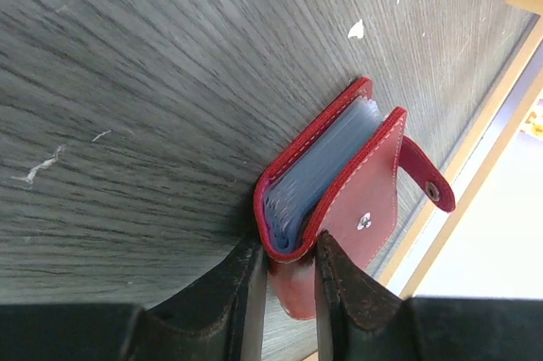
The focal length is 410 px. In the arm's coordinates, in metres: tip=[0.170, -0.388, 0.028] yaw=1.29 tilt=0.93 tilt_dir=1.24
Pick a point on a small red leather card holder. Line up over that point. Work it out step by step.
Small red leather card holder: pixel (354, 213)
Going straight down, the gripper lands at: (260, 224)
Gap right in the picture ≈ 0.023 m
Gap up in the picture ≈ 0.004 m
Picture right, in the arm's axes = (cos(yaw), sin(yaw)) = (cos(1.29), sin(1.29)) = (0.277, 0.961)
Picture up, in the arm's axes = (-sin(yaw), cos(yaw)) = (-0.961, 0.277)
Move = gap right × picture right + gap up × picture up = 0.023 × (0.277, 0.961) + 0.004 × (-0.961, 0.277) = (0.003, 0.023) m
Goal = tip + move = (0.170, -0.388) + (0.003, 0.023) = (0.173, -0.365) m
Distance to move = √(0.003² + 0.023²) = 0.023 m
Already lined up (within 0.02 m)? 0.023 ≥ 0.02, so no
